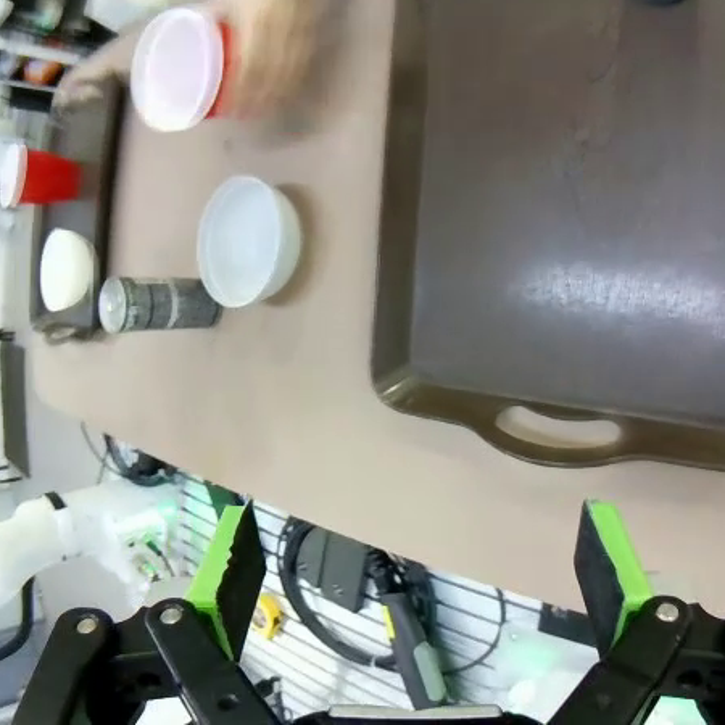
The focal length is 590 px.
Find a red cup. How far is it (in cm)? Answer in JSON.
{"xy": [36, 176], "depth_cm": 70.6}
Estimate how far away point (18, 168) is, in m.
0.690
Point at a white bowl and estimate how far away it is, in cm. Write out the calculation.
Position in the image: (250, 234)
Endpoints: (248, 176), (248, 303)
Apparent size = 303 − 176 = 127 px
Actual size ≈ 11.4 cm
Distance = focal length × actual size / apparent size = 590 × 11.4 / 127 = 53.0 cm
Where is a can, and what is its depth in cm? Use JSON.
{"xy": [132, 305], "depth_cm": 49.2}
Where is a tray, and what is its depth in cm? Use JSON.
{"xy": [587, 250], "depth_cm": 35.7}
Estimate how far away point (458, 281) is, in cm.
41.4
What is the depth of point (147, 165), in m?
0.671
